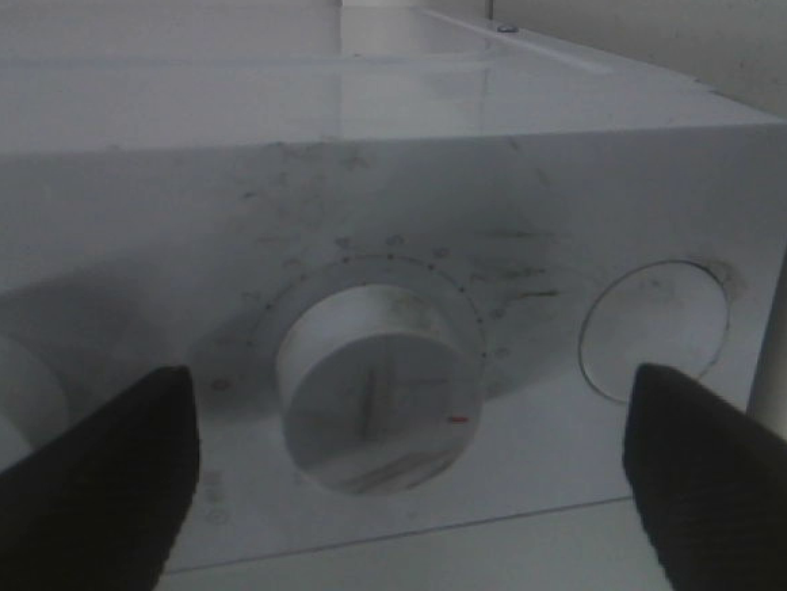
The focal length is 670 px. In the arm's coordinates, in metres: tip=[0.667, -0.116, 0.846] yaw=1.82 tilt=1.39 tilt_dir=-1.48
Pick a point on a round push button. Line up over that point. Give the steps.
Round push button: pixel (653, 327)
Where the gripper would land: (410, 414)
Offset right in the picture ≈ -0.016 m, after correcting for the viewing angle (in raw pixels, the point is right of the landing spot)
Offset up in the picture ≈ 0.007 m
Picture right, in the arm's axes = (cos(yaw), sin(yaw)) = (cos(1.82), sin(1.82)) = (-0.247, 0.969)
Picture up, in the arm's axes = (-sin(yaw), cos(yaw)) = (-0.969, -0.247)
Move = offset right · picture right + offset up · picture up = -0.016 · (-0.247, 0.969) + 0.007 · (-0.969, -0.247) = (-0.003, -0.017) m
New position = tip + move = (0.667, -0.116) + (-0.003, -0.017) = (0.664, -0.133) m
Length of the move = √((-0.003)² + (-0.017)²) = 0.017 m
Already lined up (within 0.02 m)? 0.017 < 0.02, so yes
